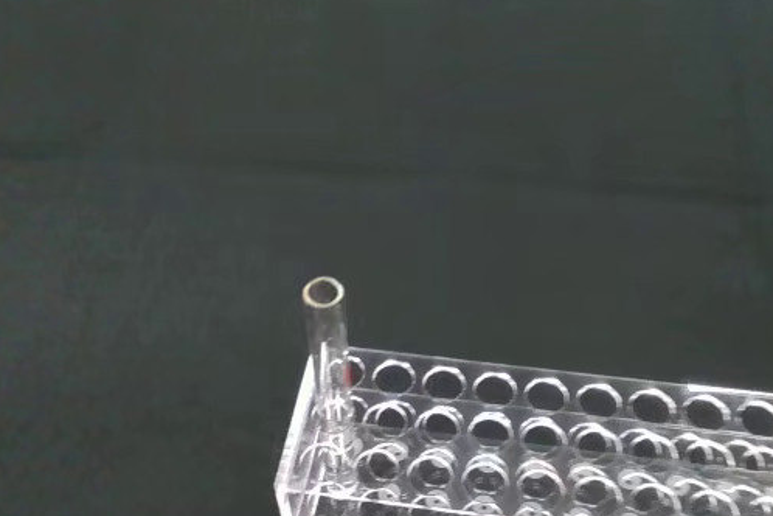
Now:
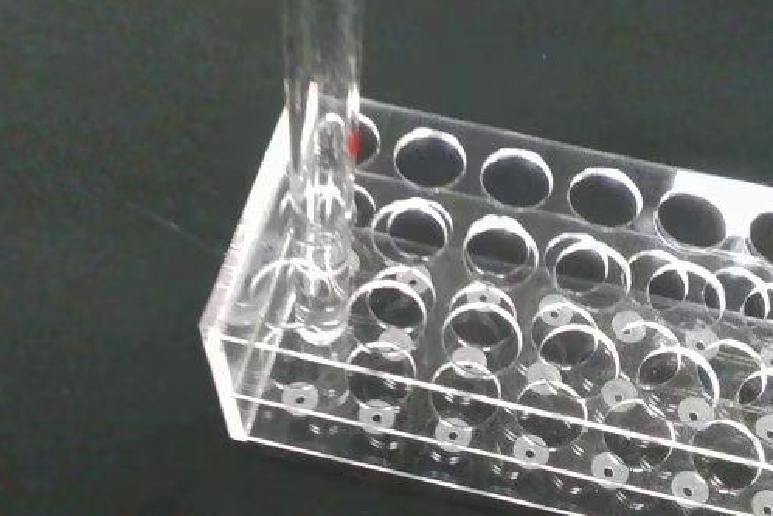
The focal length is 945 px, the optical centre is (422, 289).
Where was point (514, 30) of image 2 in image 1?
[451, 284]
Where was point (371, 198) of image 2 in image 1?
[364, 402]
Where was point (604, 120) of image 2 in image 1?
[513, 336]
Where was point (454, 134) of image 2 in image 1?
[407, 362]
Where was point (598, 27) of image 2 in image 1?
[505, 276]
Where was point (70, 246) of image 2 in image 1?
[183, 455]
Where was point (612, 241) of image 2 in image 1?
[501, 412]
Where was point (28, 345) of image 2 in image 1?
out of view
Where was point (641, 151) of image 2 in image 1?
[538, 353]
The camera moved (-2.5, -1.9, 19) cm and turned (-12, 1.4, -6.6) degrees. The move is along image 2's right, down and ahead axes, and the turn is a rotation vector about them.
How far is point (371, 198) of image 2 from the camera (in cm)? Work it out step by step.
Match in image 1: (364, 402)
Lens distortion: small
Corrected for the turn = (364, 402) rotated by (12, -1.4, 6.6) degrees = (340, 195)
Parallax in x = 340 - 371 = -31 px
Pixels from centre = 340 - 422 = -82 px
Depth = (focal length · move right - pixels from centre · move ahead) / parallax = (945 · (-2.5) - (-82) · 19) / (-31) = (-2362.5 - (-1558)) / (-31) = -804.5 / (-31) = 26.0 cm
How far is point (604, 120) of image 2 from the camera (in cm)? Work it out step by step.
Match in image 1: (513, 336)
Lens distortion: small
Corrected for the turn = (513, 336) rotated by (12, -1.4, 6.6) degrees = (496, 146)
Parallax in x = 496 - 604 = -108 px
Pixels from centre = 496 - 422 = 74 px
Depth = (focal length · move right - pixels from centre · move ahead) / parallax = (945 · (-2.5) - 74 · 19) / (-108) = (-2362.5 - 1406) / (-108) = -3768.5 / (-108) = 34.9 cm
